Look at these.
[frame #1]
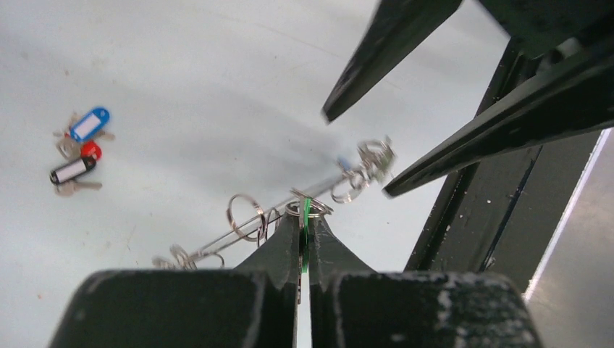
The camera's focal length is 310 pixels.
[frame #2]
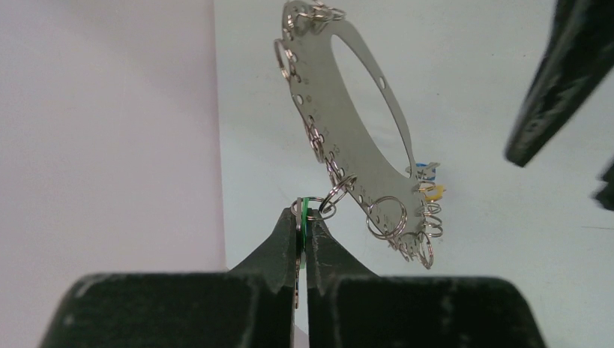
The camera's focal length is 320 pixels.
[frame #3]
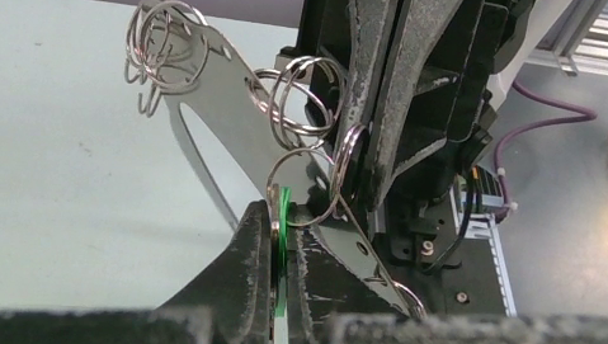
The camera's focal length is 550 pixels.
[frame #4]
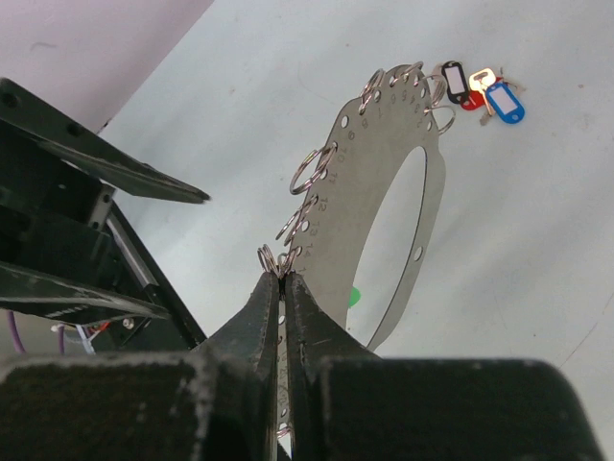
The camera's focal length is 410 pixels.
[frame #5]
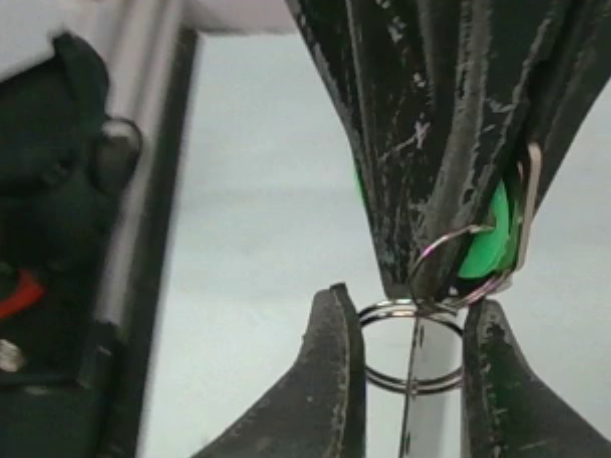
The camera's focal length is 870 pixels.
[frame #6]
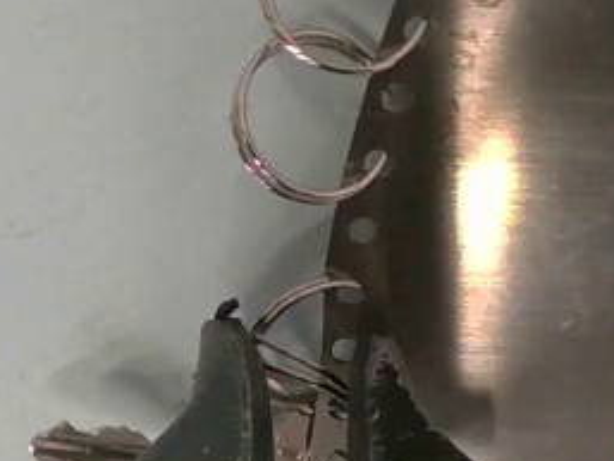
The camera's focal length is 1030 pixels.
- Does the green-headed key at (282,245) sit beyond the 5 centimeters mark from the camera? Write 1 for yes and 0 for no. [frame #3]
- 1
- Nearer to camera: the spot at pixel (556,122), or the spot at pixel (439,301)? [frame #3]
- the spot at pixel (439,301)
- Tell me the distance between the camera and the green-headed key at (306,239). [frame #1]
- about 10.4 centimeters
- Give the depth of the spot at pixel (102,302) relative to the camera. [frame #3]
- about 45.8 centimeters
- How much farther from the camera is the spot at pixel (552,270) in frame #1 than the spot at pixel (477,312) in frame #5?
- 24.3 centimeters
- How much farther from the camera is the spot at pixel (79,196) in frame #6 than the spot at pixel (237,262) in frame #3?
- 4.9 centimeters
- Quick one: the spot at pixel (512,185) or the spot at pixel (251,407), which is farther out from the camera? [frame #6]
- the spot at pixel (512,185)
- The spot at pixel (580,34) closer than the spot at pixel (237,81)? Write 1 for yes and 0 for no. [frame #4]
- 1
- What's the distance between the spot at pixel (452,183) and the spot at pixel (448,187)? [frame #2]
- about 0.7 centimeters
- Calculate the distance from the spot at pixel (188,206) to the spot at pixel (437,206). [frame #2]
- about 53.7 centimeters
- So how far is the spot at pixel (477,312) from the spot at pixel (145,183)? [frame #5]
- about 46.3 centimeters
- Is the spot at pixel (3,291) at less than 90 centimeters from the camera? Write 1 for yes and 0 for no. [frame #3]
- 1
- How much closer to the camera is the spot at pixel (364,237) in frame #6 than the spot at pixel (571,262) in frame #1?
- 22.2 centimeters
